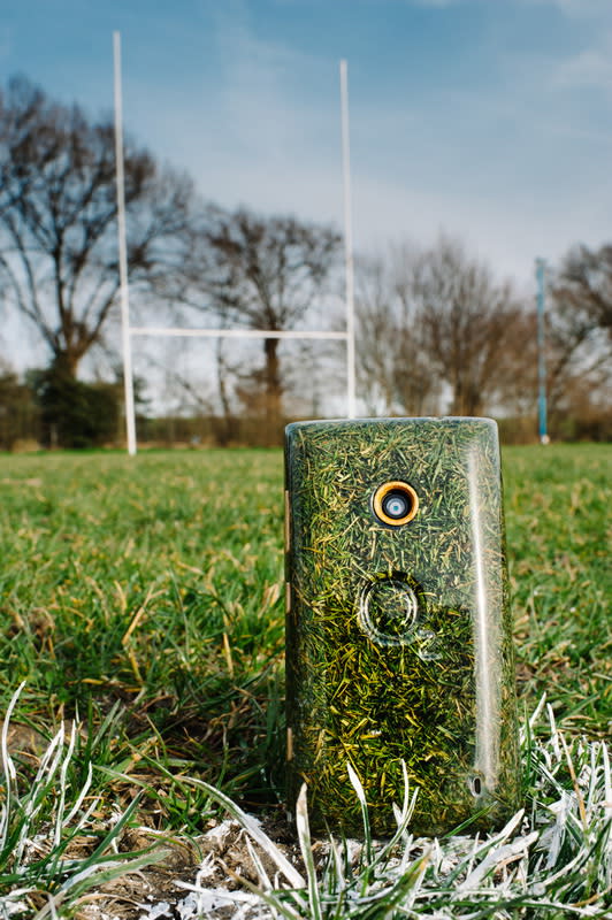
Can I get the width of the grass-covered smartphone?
3.0 inches
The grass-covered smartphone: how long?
5.5 inches
